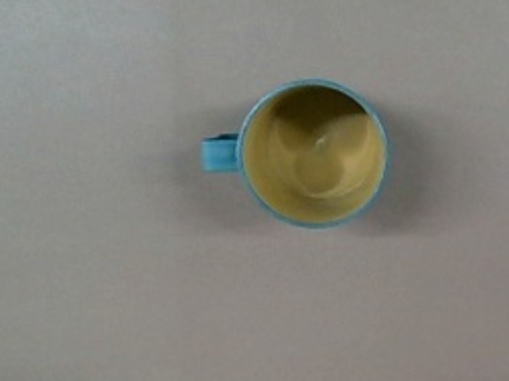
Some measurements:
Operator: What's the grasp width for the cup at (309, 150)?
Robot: About 9.2 centimetres
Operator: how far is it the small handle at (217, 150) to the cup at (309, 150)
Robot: About 6.3 centimetres
